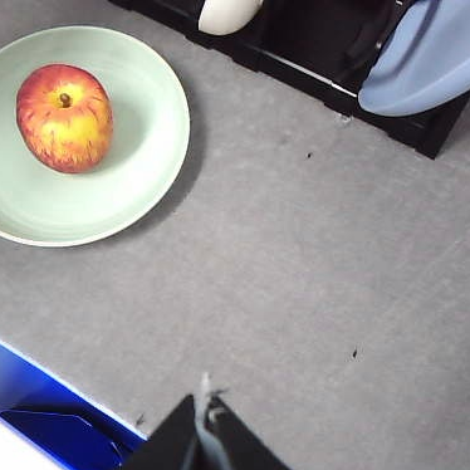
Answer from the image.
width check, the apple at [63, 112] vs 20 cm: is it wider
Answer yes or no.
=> no
